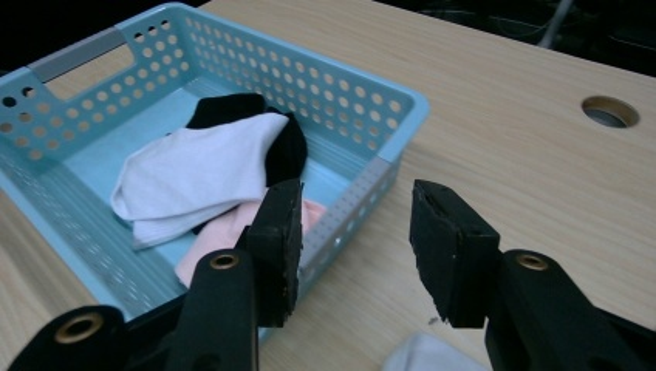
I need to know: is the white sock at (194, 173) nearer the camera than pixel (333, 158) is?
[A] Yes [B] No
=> [A] Yes
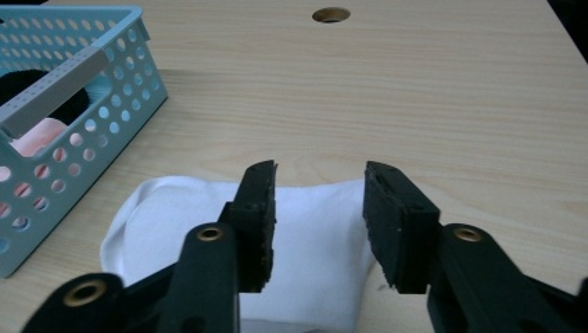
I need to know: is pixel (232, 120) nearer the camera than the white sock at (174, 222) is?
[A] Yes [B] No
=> [B] No
